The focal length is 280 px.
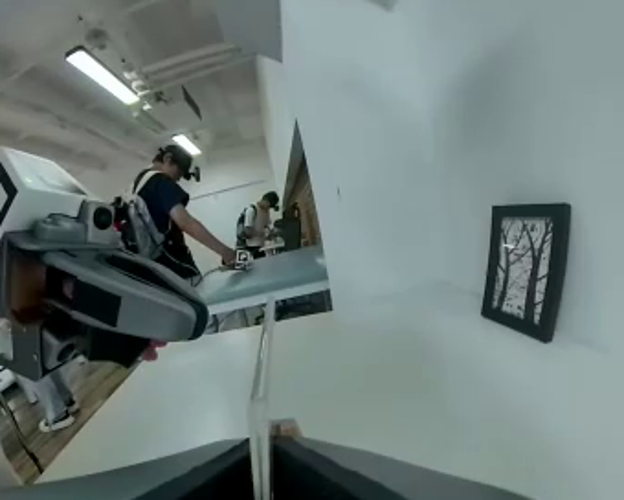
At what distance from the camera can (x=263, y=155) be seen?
4.84 meters

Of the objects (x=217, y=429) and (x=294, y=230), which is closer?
(x=217, y=429)

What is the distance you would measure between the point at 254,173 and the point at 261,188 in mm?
303

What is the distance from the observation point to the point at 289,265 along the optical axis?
133.8cm

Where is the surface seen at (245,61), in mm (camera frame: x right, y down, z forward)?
(-700, -2196, 2941)

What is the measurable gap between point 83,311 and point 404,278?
52.1 cm

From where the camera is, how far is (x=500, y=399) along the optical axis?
0.21 metres

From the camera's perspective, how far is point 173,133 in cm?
415.1

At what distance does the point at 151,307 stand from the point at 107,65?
338.2cm

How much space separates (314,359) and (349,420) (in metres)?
0.13

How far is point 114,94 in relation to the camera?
98.04 inches

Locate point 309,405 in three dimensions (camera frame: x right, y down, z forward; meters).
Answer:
(0.000, 0.161, 0.262)

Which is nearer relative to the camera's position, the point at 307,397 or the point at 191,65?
the point at 307,397

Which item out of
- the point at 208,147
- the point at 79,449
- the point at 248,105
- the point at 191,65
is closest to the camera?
the point at 79,449

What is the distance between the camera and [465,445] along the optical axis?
17.6 centimetres

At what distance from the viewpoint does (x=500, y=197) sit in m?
0.37

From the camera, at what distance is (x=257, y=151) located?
4833mm
